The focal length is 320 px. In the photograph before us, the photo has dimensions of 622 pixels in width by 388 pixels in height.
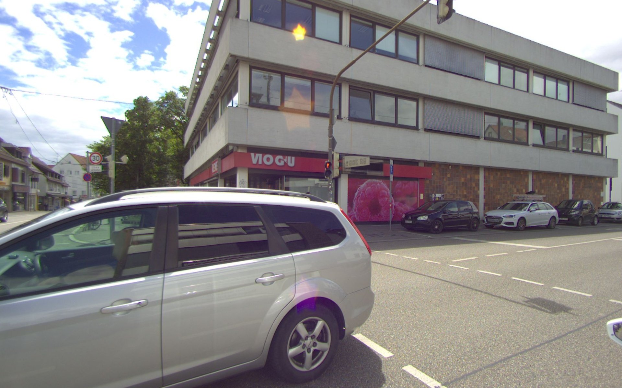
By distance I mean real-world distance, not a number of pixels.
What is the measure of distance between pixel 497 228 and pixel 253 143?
39.9 ft

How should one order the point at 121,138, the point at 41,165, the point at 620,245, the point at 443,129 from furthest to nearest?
the point at 41,165, the point at 121,138, the point at 443,129, the point at 620,245

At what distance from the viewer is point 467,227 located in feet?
50.2

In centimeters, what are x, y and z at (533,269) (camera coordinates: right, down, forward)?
(449, 143, 650)

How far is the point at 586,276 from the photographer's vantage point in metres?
6.05

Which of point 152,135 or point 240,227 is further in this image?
point 152,135

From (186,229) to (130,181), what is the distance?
142 feet

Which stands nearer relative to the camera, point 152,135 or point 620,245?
point 620,245

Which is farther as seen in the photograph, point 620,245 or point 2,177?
point 2,177

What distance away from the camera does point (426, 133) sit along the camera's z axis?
59.9 feet

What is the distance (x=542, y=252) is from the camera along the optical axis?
854 centimetres

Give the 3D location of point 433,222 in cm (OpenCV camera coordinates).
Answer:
(527, 110, 1401)

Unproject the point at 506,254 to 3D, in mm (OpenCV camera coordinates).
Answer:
(5014, 1443, 8268)

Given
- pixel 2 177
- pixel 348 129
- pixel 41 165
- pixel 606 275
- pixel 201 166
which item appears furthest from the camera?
pixel 41 165

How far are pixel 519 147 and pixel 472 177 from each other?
14.7 feet

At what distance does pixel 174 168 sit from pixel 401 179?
50838 mm

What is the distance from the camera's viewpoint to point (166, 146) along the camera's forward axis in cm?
4950

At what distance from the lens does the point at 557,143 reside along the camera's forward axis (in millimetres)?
25033

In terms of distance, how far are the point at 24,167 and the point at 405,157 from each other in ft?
195

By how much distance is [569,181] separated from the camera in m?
25.7

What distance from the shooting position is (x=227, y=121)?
13.3 m

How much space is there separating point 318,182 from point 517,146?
567 inches

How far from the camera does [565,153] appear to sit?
2443 centimetres
